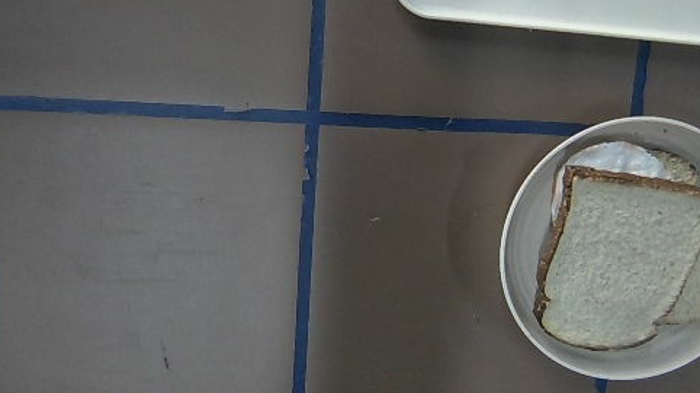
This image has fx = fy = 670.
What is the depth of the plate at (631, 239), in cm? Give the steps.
Real size ≈ 20.2 cm
Edges: (631, 118), (631, 379)
Apparent size = 379 - 118 = 261 px
Distance = focal length · real size / apparent size = 670 · 20.2 / 261 = 51.9 cm
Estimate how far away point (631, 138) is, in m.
0.495
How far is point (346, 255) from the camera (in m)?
0.512
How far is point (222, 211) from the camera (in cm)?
50.1
